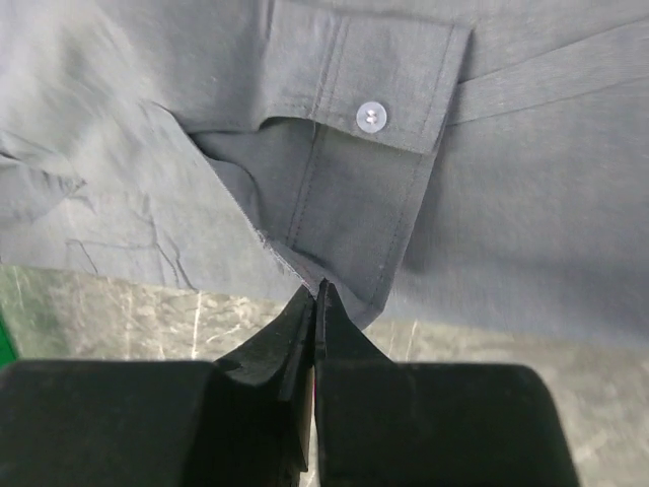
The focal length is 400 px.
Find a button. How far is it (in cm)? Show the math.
Position in the image: (370, 116)
Endpoints: (371, 101), (371, 133)
Size in pixels = 133 - 101 = 32 px
Actual size ≈ 1.3 cm
Distance from the camera = focal length × actual size / size in pixels = 400 × 1.3 / 32 = 16.2 cm
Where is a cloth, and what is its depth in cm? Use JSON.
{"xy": [186, 147], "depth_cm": 22.3}
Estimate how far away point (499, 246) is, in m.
0.162
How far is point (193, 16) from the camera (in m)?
0.189
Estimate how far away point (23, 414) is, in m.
0.031
